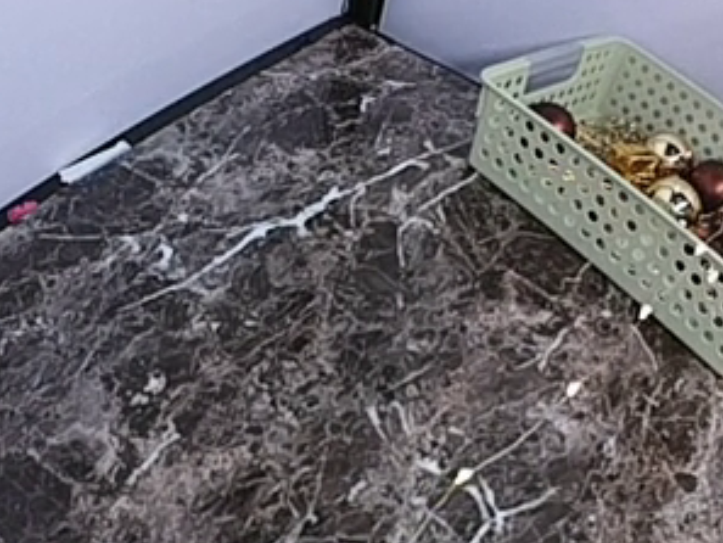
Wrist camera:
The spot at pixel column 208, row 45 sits 0.704 m from the camera.
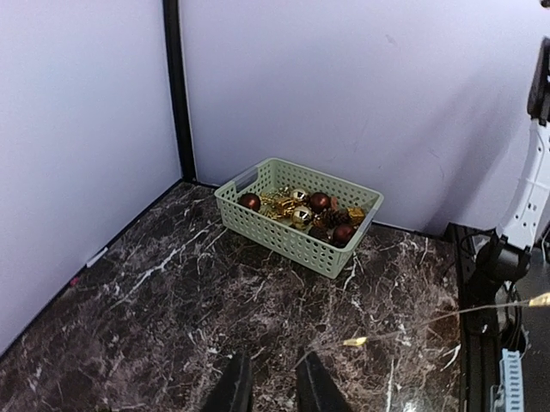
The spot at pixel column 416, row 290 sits 0.479 m from the camera.
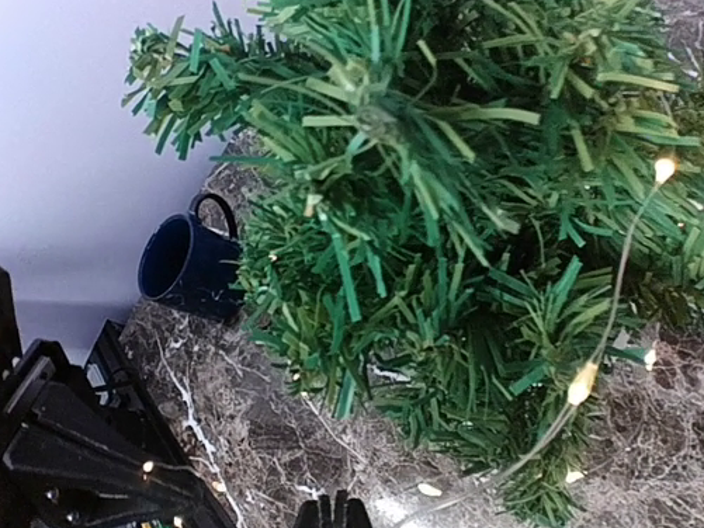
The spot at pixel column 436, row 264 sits 0.106 m from the camera.
